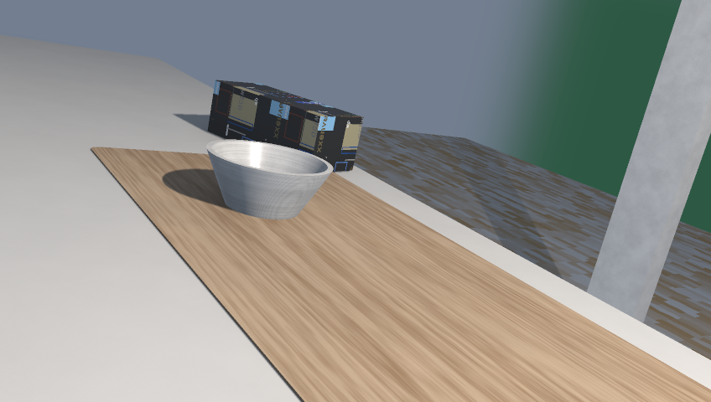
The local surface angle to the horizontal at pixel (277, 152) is 65 degrees.
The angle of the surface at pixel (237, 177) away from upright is 26 degrees.
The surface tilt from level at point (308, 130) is 90 degrees.
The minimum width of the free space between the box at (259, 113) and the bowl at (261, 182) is 0.102 m.
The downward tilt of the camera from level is 15 degrees.
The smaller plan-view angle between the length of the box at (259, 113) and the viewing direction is 54 degrees.
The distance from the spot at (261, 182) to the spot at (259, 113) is 0.256 m.
